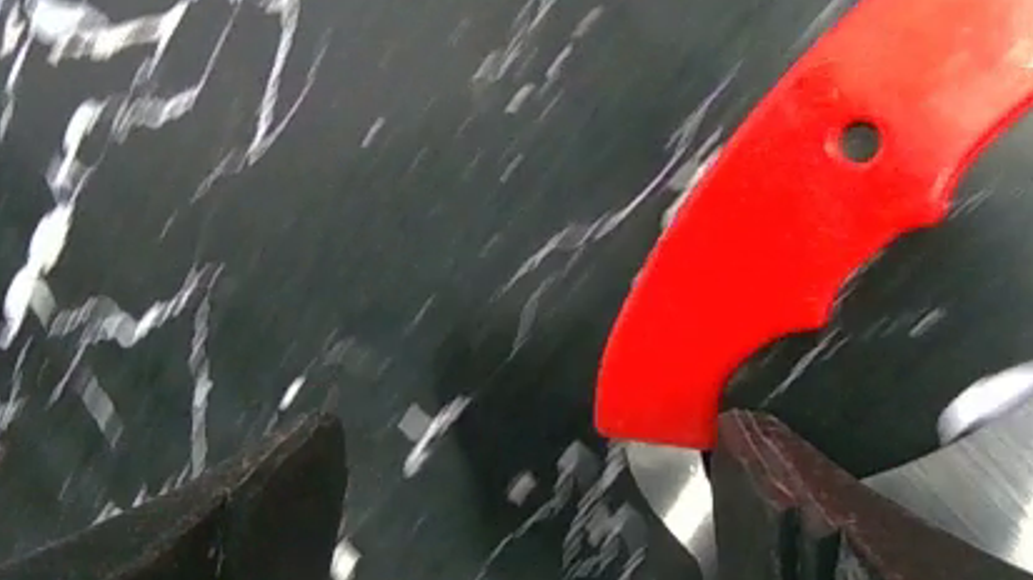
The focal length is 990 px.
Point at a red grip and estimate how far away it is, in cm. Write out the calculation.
Pixel: (981, 26)
Edge pixels: (842, 20), (969, 162)
Size in pixels = √((969 − 842)² + (162 − 20)²) = 191 px
True size ≈ 2.5 cm
Depth = focal length × true size ÷ size in pixels = 990 × 2.5 ÷ 191 = 13.0 cm
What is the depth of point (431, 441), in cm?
17.6
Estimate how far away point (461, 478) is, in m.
0.174
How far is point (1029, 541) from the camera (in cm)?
13.7
